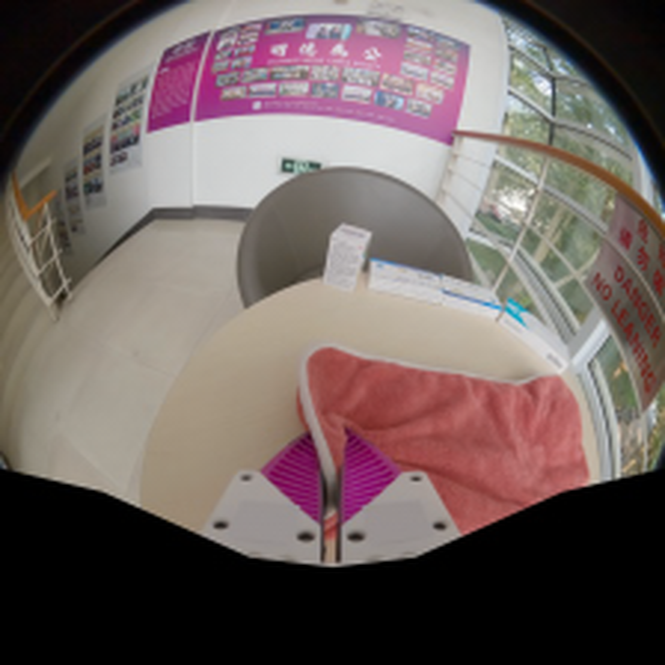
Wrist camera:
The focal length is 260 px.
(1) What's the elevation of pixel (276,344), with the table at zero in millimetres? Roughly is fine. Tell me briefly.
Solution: It's 0 millimeters up.
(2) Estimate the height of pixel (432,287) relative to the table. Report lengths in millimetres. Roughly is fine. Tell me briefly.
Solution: Its height is 19 millimeters.
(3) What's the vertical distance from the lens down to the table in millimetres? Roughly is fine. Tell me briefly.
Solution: The camera is at 201 millimeters.
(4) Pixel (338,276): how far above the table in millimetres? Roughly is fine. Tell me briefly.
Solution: Its height is 20 millimeters.
